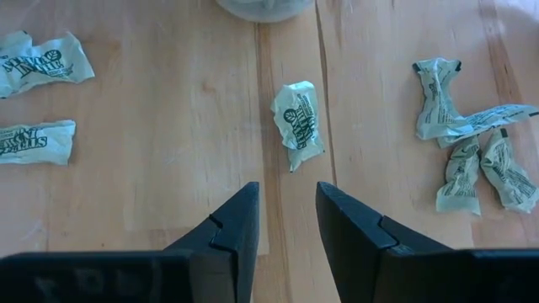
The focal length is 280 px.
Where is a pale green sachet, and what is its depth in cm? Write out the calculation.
Position in the image: (295, 106)
Opposite edges: (290, 85), (305, 160)
Size in the image = sqrt((305 - 290)^2 + (160 - 85)^2) = 76 px
True size ≈ 4.6 cm
Distance from the camera = focal length * true size / size in the image = 280 * 4.6 / 76 = 16.9 cm
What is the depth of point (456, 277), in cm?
4.1
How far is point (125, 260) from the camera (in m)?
0.034
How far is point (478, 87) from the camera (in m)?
0.188
